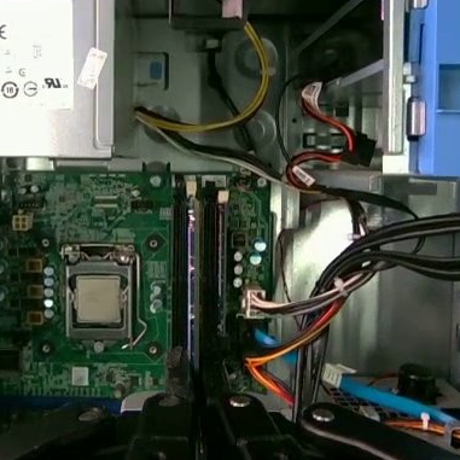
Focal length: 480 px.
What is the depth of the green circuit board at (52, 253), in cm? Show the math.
Physical span ≈ 15.7 cm
Opposite edges: (51, 396), (53, 172)
Span in the image = √((53 - 51)² + (396 - 172)²) = 224 px
Distance = focal length × physical span / span in the image = 480 × 15.7 / 224 = 33.6 cm
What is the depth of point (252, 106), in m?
0.290
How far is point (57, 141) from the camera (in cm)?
18.8
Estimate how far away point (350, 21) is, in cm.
24.1
